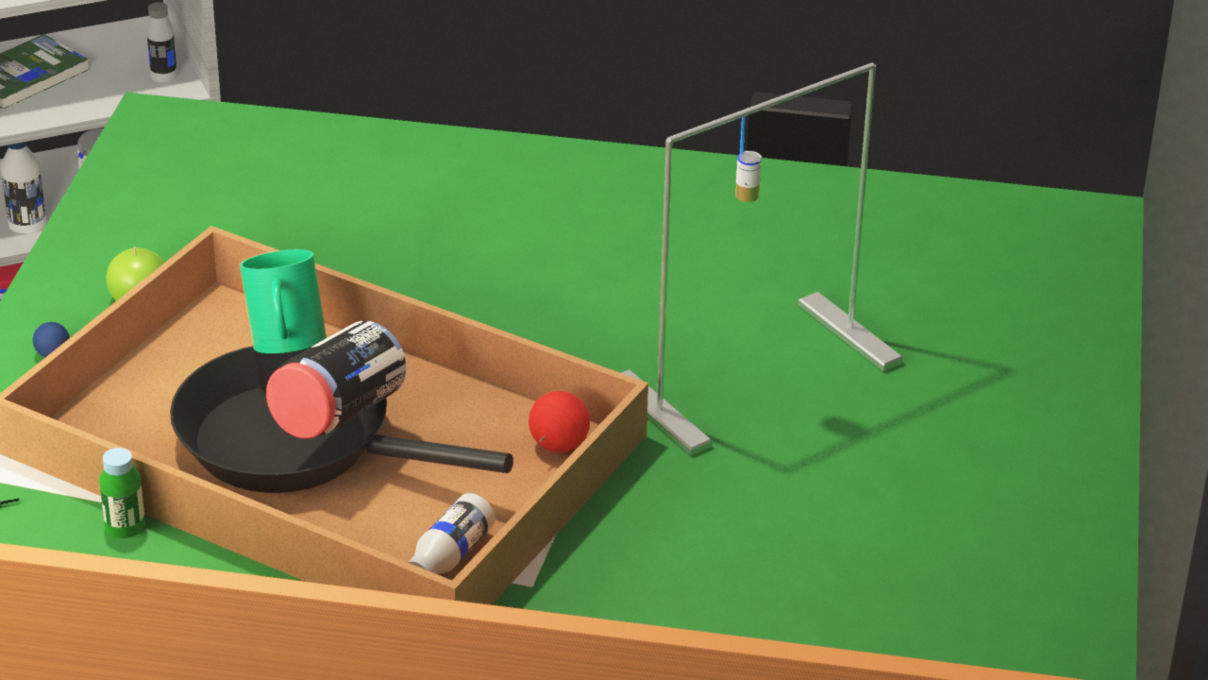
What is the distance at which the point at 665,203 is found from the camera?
292.7 centimetres

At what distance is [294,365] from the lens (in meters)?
2.908

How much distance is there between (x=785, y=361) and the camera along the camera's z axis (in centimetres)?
319.0

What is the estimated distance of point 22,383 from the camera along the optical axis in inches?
118.37

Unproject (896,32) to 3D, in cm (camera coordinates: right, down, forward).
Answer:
(58.3, -61.3, 544.0)

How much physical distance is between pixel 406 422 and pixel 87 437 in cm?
36.4

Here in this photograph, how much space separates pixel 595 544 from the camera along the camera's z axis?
9.580 feet

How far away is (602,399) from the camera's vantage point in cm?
306.4

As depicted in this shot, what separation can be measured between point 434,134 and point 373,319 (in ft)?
1.520

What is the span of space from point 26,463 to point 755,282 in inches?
35.49

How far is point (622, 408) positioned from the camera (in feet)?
9.805

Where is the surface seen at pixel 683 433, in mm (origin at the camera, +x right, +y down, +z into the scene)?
(89, 105, 3057)

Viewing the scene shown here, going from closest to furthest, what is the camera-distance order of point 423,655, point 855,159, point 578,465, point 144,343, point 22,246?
1. point 423,655
2. point 578,465
3. point 144,343
4. point 22,246
5. point 855,159

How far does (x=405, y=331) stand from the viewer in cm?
317.1

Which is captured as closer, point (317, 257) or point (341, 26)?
point (317, 257)

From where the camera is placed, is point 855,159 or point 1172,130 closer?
point 1172,130

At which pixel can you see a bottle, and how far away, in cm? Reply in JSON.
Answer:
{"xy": [121, 495], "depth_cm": 288.1}

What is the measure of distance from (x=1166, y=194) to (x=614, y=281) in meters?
0.668

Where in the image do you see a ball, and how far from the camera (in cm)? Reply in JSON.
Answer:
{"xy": [49, 337], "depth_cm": 314.3}
